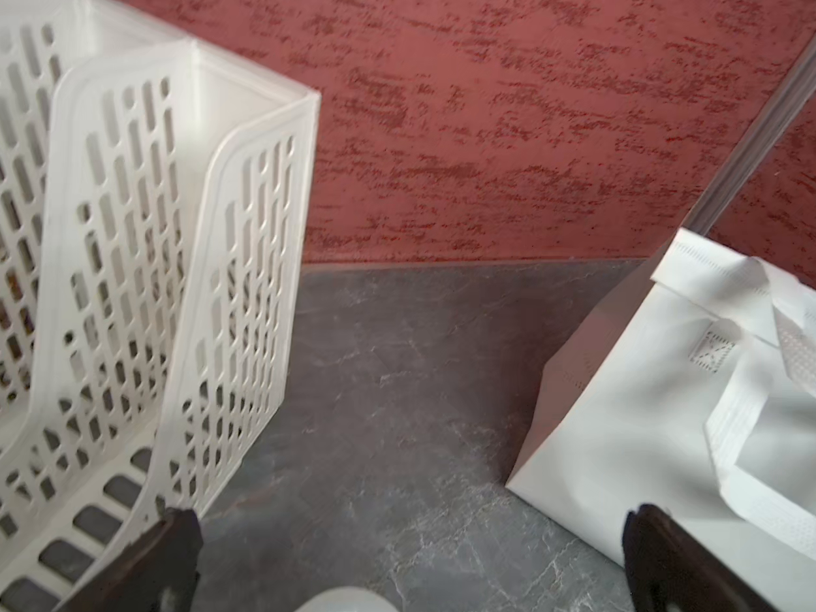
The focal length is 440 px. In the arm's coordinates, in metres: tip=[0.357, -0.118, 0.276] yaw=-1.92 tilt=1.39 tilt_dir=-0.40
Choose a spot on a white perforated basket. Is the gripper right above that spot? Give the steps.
White perforated basket: at (183, 133)
Going straight down, the gripper lands: below the picture
Gap right in the picture ≈ -0.134 m
Gap up in the picture ≈ 0.215 m
Picture right, in the arm's axes = (cos(yaw), sin(yaw)) = (cos(-1.92), sin(-1.92)) = (-0.342, -0.940)
Picture up, in the arm's axes = (-sin(yaw), cos(yaw)) = (0.940, -0.342)
Move = gap right · picture right + gap up · picture up = -0.134 · (-0.342, -0.940) + 0.215 · (0.940, -0.342) = (0.248, 0.052) m
New position = tip + move = (0.357, -0.118) + (0.248, 0.052) = (0.605, -0.066) m
Distance to move = √(0.248² + 0.052²) = 0.253 m
Lined up (within 0.02 m)? 0.253 ≥ 0.02, so no
